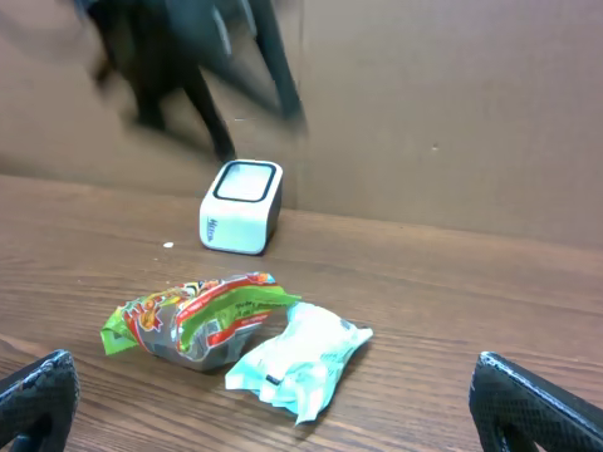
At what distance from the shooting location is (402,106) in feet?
1.81

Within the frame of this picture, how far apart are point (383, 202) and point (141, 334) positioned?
0.40 metres

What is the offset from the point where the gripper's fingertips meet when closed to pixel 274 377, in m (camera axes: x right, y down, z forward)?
(-0.012, 0.074, 0.196)

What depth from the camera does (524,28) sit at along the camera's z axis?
0.48m

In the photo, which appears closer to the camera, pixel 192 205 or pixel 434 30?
pixel 434 30

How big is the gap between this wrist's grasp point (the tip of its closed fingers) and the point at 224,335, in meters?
0.23

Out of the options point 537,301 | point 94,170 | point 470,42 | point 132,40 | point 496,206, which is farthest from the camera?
point 94,170

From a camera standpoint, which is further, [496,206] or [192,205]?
[192,205]

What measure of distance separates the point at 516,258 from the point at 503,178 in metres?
0.11

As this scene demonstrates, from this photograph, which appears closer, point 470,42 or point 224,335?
point 224,335

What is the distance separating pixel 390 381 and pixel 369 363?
2.3 centimetres

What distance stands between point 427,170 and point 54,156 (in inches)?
26.34

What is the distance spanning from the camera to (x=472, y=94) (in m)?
0.53

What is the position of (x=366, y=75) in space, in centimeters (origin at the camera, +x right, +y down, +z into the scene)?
(8.5, -19.9, 54.7)

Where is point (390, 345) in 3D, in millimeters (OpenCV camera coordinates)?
(80, 109, 378)

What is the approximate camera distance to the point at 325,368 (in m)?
0.31

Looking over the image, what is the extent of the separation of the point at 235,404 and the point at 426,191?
16.06 inches

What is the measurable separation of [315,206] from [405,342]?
0.30 metres

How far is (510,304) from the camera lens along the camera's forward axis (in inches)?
17.49

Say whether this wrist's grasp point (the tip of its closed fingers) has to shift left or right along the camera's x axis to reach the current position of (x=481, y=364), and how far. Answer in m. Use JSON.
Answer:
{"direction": "right", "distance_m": 0.047}

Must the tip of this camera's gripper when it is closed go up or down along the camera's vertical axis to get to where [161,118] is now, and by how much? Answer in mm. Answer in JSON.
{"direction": "up", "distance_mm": 107}

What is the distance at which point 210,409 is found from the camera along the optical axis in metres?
0.30

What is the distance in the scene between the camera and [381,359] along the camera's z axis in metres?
0.36

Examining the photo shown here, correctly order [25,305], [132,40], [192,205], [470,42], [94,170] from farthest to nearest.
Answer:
[94,170], [192,205], [470,42], [25,305], [132,40]

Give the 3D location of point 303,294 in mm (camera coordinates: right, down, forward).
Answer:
(1, 74, 446)

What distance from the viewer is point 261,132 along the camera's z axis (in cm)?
61.7

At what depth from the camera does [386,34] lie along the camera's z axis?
520 mm
